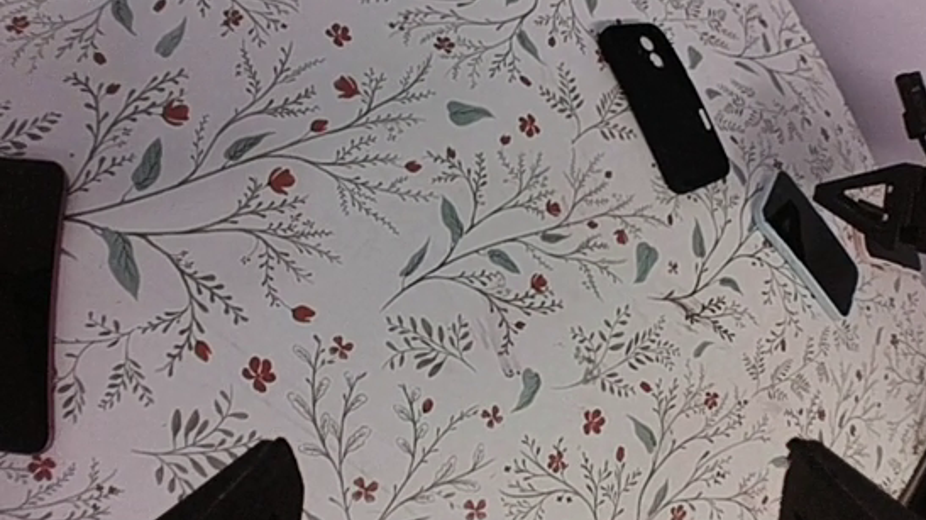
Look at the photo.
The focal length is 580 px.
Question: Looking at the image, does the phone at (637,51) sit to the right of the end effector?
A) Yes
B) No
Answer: A

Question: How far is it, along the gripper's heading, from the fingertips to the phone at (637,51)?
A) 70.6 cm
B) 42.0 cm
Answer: B

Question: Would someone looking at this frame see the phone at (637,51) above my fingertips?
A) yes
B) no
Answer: A

